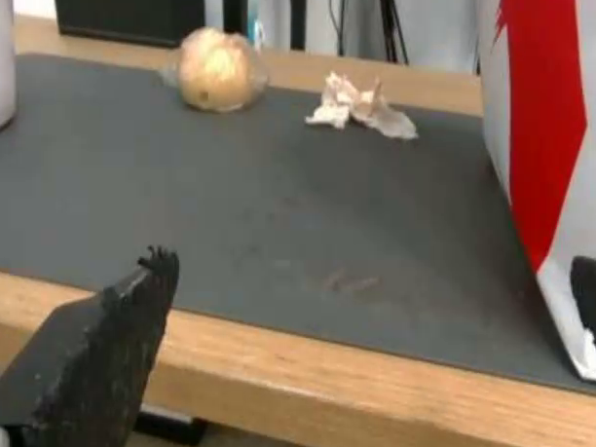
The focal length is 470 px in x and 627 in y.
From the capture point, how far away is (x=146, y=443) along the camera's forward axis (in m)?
1.21

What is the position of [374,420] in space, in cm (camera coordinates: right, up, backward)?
(3.3, -6.4, -19.9)

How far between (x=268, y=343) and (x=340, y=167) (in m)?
0.20

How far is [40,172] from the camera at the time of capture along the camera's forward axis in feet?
1.21

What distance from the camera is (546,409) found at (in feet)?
0.64

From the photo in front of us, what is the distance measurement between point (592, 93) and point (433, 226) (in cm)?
13.9

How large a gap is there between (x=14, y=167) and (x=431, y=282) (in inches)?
12.23

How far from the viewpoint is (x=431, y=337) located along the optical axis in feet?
0.75

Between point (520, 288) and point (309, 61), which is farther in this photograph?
point (309, 61)

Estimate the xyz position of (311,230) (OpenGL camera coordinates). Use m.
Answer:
(0.009, -0.003, -0.312)

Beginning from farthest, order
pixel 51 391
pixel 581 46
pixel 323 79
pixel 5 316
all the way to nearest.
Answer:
pixel 323 79, pixel 5 316, pixel 581 46, pixel 51 391

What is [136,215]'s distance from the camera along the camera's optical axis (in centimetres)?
32.0

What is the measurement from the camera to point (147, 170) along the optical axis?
37.6 cm

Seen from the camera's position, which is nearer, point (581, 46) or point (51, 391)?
point (51, 391)

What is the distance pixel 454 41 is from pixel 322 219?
2.84 metres

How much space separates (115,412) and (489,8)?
0.26m

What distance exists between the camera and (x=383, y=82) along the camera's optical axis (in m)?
0.68

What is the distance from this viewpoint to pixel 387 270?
0.904ft

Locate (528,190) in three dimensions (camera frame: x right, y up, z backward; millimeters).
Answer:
(121, 13, -241)

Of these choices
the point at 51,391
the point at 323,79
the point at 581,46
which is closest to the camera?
the point at 51,391

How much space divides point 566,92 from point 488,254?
0.341 feet

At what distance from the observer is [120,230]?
0.996ft
